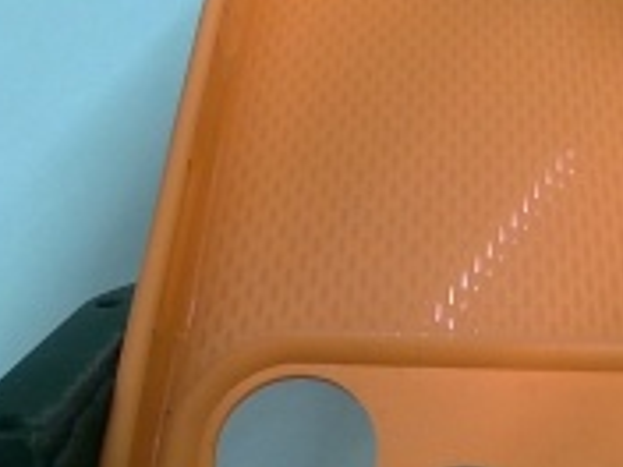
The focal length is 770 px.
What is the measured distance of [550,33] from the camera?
97 mm

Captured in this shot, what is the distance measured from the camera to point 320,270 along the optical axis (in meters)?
0.08

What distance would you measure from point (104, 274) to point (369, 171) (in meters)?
0.12

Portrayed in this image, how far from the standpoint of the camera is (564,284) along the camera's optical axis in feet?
0.26

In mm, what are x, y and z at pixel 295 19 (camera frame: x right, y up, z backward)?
(-2, 28, -103)

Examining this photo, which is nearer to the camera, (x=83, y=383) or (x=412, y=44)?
(x=83, y=383)

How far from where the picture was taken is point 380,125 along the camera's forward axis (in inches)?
3.61

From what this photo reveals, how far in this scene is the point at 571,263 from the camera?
0.08 metres

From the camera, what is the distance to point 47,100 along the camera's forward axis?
210 mm

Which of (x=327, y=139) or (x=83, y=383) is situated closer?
(x=83, y=383)

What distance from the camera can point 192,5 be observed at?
0.22 m

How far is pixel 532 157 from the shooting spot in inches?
3.43

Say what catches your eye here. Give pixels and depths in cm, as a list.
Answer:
- orange phone case (515, 288): 7.9 cm

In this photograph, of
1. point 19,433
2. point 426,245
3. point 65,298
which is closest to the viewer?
point 19,433

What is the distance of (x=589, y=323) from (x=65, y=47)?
0.583 ft

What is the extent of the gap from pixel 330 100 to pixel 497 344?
0.04m

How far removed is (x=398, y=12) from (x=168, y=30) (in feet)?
0.42

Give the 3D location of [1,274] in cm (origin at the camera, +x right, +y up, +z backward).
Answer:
(-7.2, -1.0, -19.3)
